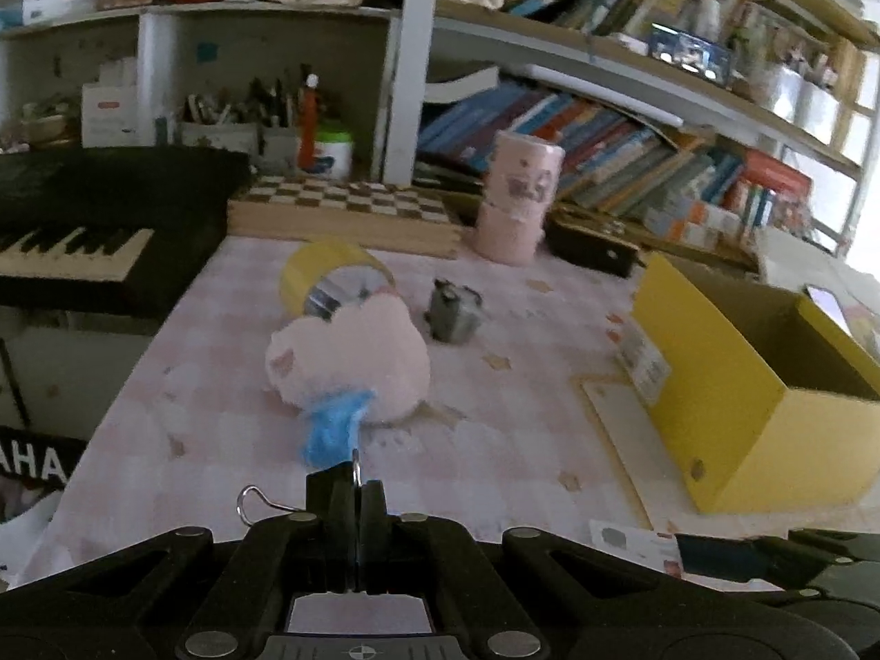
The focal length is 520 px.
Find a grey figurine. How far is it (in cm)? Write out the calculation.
Location: (456, 314)
Edges: (429, 307), (481, 321)
Size in pixels = √((481 - 429)² + (321 - 307)²) = 54 px
Physical size ≈ 4.8 cm
Depth = focal length · physical size / size in pixels = 520 · 4.8 / 54 = 46.2 cm
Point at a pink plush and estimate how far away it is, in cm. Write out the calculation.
Location: (371, 345)
Edges: (278, 391), (425, 345)
Size in pixels = √((425 - 278)² + (391 - 345)²) = 154 px
Physical size ≈ 9.9 cm
Depth = focal length · physical size / size in pixels = 520 · 9.9 / 154 = 33.4 cm
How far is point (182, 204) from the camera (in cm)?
57.9
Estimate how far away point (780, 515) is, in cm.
30.4
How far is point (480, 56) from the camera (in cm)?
77.5
